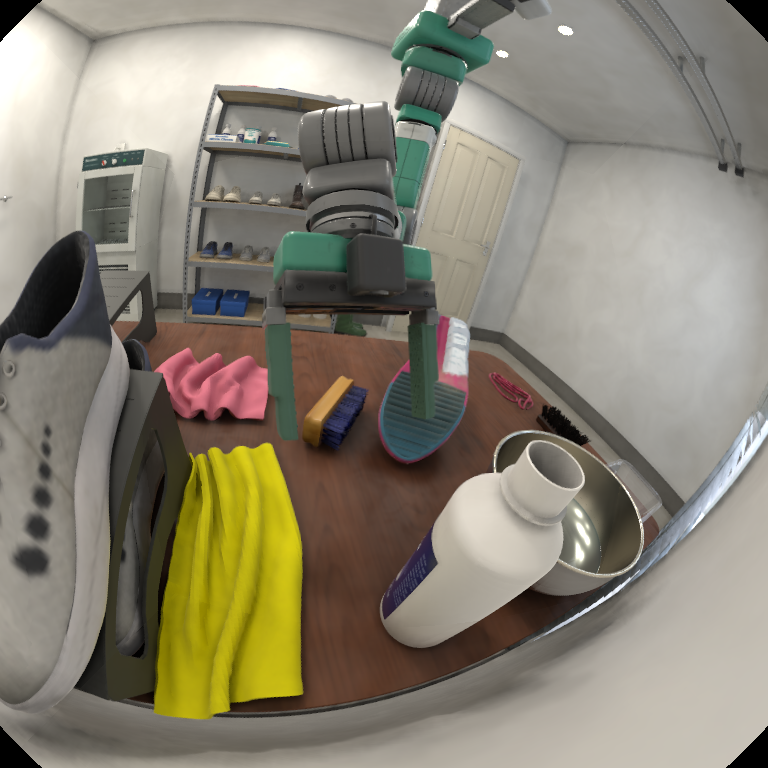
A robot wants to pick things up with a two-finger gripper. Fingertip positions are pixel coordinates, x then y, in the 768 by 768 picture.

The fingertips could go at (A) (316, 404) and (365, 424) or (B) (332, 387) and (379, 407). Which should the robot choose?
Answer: A

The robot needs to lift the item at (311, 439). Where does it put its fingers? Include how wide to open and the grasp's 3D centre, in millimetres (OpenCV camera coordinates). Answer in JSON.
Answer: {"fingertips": [[303, 408], [365, 438]], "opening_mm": 89, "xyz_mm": [-62, 48, 379]}

